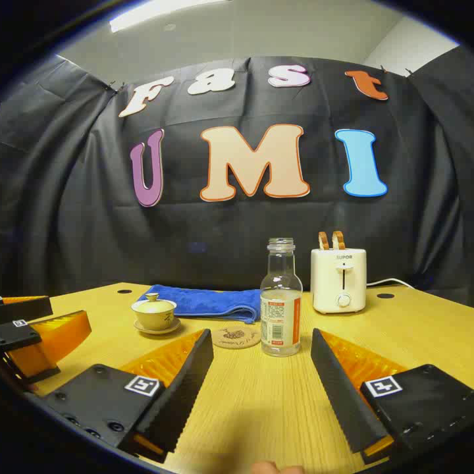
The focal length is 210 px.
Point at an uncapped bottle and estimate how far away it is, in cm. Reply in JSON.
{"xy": [280, 299], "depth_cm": 27.9}
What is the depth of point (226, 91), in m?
0.682
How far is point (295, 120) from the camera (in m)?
0.666
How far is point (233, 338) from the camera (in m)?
0.350
